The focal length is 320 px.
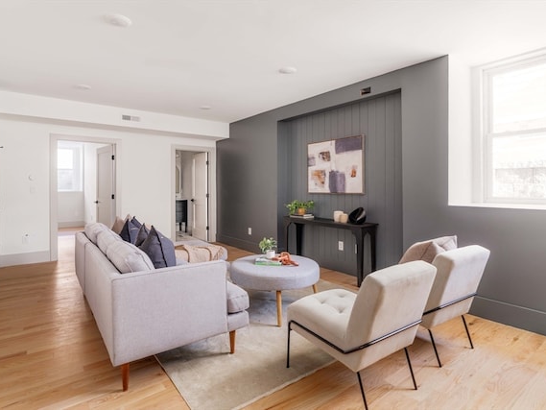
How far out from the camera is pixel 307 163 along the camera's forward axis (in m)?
5.06

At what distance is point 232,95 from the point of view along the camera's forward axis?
4.64m

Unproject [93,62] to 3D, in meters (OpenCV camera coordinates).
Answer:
(-1.88, -1.49, 3.36)

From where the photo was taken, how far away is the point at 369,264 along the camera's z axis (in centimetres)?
417

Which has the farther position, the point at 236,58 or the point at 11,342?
the point at 236,58

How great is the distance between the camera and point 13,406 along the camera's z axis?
174cm

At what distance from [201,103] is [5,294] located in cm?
350

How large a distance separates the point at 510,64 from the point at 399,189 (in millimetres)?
1581

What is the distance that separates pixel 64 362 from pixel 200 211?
5240mm

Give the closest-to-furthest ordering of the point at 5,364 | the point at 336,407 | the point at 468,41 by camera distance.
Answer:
1. the point at 336,407
2. the point at 5,364
3. the point at 468,41

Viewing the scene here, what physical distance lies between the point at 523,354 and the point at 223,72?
376 cm

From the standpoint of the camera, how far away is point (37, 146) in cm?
503

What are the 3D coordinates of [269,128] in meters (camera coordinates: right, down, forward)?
(-0.07, -1.31, 5.53)

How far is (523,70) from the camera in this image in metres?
3.13

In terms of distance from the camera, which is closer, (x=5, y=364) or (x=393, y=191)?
(x=5, y=364)

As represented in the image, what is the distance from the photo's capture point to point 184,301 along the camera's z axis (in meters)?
2.00

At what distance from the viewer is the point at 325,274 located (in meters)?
4.47

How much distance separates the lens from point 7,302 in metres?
3.31

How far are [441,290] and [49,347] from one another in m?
2.83

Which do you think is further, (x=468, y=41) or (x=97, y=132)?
(x=97, y=132)

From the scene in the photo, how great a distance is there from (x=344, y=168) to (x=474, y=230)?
1.84 m

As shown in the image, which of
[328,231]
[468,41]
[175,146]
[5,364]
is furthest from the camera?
[175,146]

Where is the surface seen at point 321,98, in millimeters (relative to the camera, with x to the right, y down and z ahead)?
(679, -1482, 4520)
